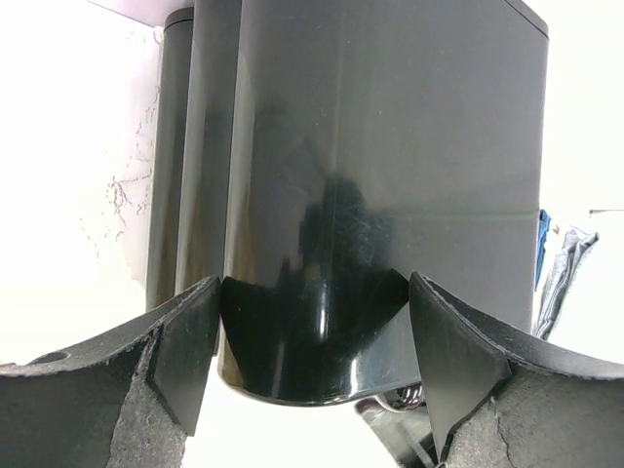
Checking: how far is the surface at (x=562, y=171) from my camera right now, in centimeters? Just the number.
65.2

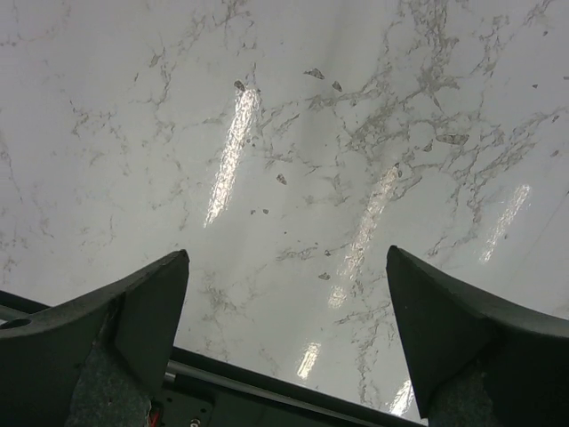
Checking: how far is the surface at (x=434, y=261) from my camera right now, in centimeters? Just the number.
32.7

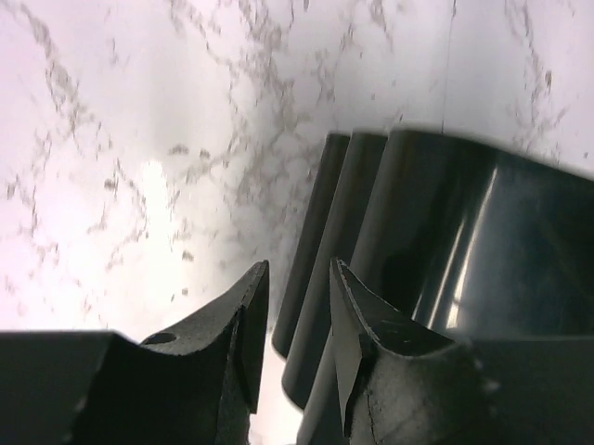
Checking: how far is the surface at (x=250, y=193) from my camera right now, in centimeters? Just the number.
32.0

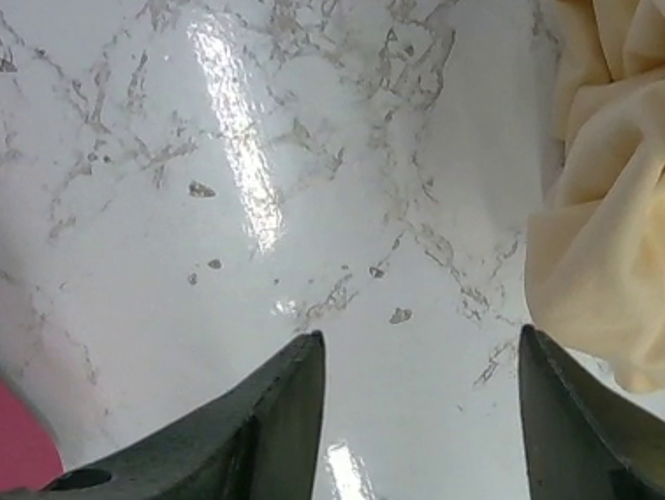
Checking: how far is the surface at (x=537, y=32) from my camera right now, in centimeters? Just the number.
26.8

